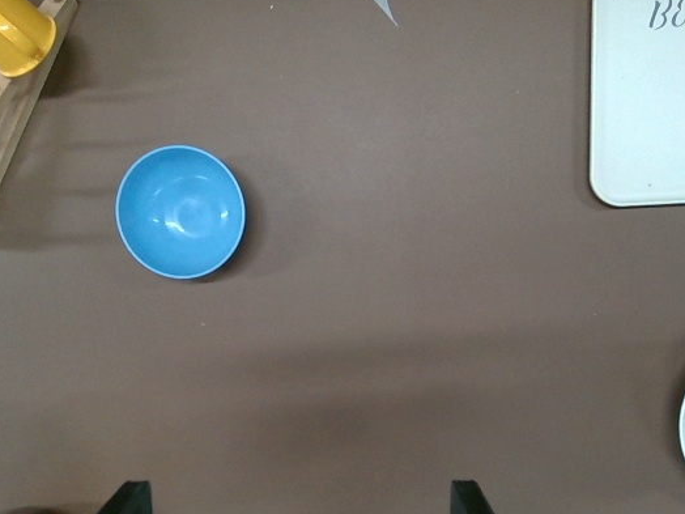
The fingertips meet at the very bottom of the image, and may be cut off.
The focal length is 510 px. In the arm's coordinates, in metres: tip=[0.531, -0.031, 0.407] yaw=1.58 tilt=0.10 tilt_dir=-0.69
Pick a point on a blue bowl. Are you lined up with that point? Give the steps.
Blue bowl: pixel (181, 209)
Spot straight below the gripper: (349, 295)
Error right in the picture ≈ -0.181 m
Error up in the picture ≈ 0.099 m
Picture right, in the arm's axes = (cos(yaw), sin(yaw)) = (cos(1.58), sin(1.58)) = (-0.009, 1.000)
Picture up, in the arm's axes = (-sin(yaw), cos(yaw)) = (-1.000, -0.009)
Move = error right × picture right + error up × picture up = -0.181 × (-0.009, 1.000) + 0.099 × (-1.000, -0.009) = (-0.097, -0.182) m
Goal = tip + move = (0.531, -0.031) + (-0.097, -0.182) = (0.434, -0.213) m
Length of the move = √((-0.097)² + (-0.182)²) = 0.206 m
Lined up (within 0.02 m)? 0.206 ≥ 0.02, so no
